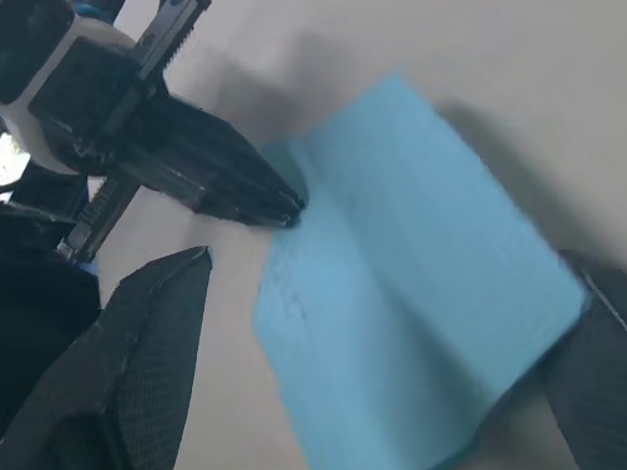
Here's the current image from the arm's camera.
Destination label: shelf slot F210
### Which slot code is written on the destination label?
Slot F210

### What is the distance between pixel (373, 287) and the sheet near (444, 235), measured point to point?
2.7 cm or so.

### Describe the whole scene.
A light blue, creased sheet rests on a pale grey surface, with one part of it raised. Dark mechanical fingers reach in from the sides, and a black mechanical part points at the sheet from the upper left. The picture is slightly blurry.

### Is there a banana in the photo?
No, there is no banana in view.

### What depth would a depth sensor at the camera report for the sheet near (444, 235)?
I'd estimate 10.8 cm.

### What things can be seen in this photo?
A folded light blue sheet, a pale surface, and dark gripper parts are in view.

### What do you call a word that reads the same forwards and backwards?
A word that reads the same in both directions is called a palindrome.

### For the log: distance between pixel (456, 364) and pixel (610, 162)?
roughly 5.1 cm

